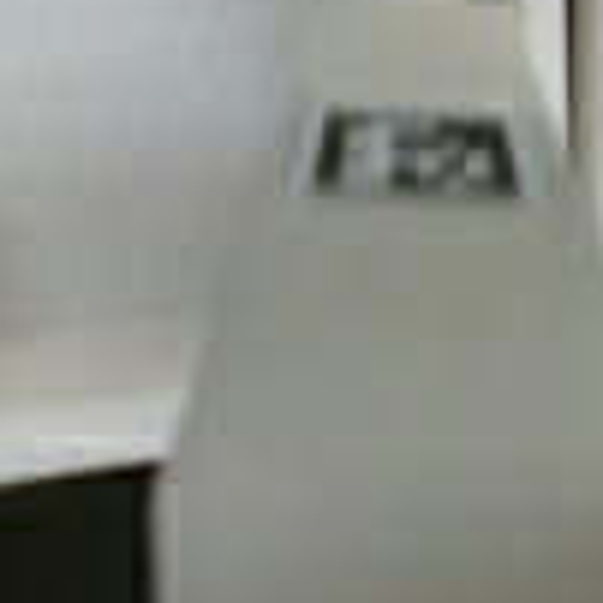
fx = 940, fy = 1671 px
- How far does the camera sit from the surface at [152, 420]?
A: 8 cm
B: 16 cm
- B
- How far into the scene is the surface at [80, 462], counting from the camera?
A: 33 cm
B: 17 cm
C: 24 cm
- B
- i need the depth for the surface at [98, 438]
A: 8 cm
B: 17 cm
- B
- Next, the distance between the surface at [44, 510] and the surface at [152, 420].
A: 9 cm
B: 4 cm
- B
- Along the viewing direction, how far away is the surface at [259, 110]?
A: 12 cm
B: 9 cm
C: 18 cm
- C
